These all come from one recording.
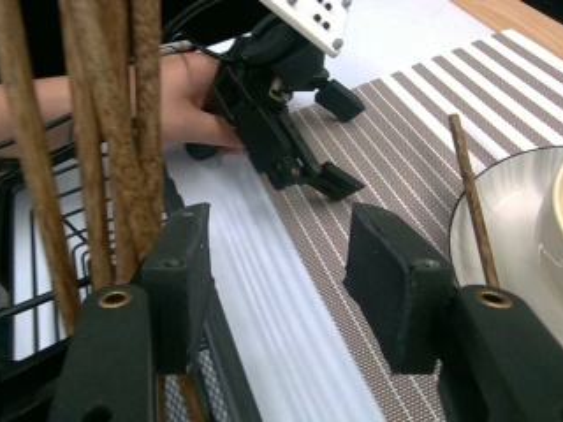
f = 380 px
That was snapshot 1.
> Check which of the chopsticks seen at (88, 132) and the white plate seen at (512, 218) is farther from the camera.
the white plate
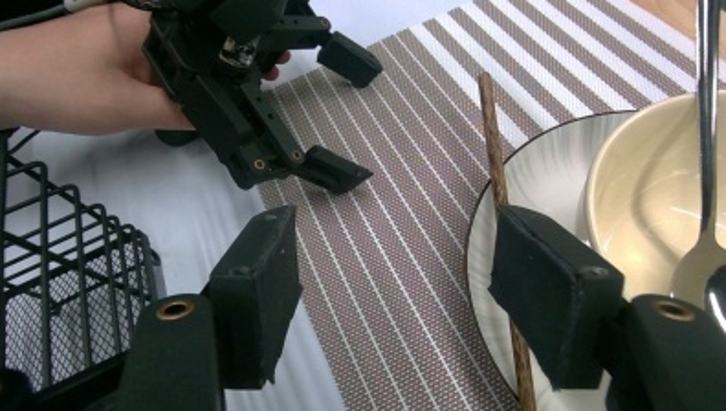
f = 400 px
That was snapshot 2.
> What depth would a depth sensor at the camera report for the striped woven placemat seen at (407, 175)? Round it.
0.24 meters
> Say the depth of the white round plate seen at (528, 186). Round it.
0.21 meters
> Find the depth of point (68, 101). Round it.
0.21 meters
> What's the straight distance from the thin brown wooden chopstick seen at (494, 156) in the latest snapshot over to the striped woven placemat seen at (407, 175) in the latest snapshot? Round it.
0.06 meters
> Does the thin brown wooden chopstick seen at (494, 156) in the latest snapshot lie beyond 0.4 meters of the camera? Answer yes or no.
no
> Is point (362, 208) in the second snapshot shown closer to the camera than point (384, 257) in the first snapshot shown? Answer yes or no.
no
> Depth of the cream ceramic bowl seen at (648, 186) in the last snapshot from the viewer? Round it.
0.19 meters
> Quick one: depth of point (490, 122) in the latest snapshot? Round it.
0.21 meters
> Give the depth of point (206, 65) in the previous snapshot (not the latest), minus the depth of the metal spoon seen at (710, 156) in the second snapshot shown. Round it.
0.12 meters
